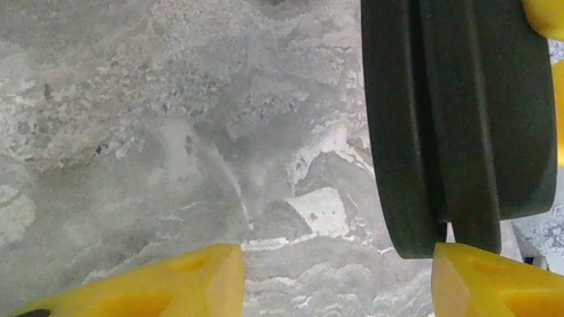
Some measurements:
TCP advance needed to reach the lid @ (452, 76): 9 mm.
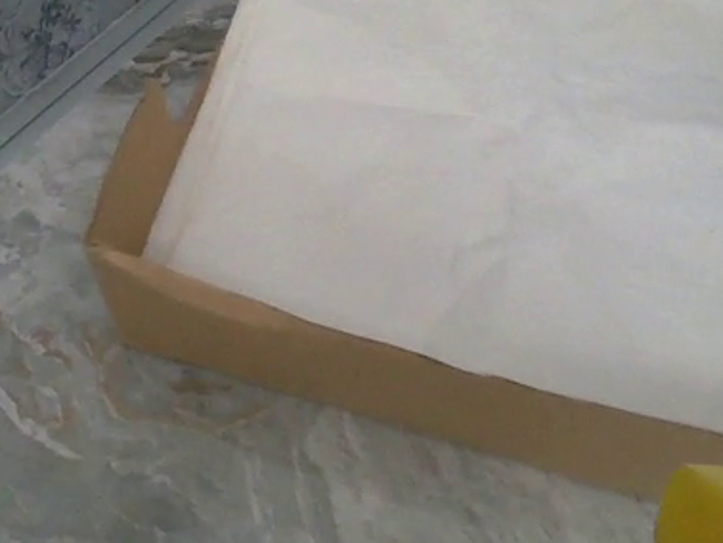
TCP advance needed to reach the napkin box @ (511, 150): 167 mm.
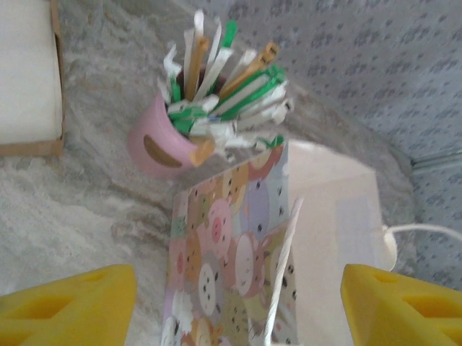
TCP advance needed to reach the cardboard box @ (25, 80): 290 mm.
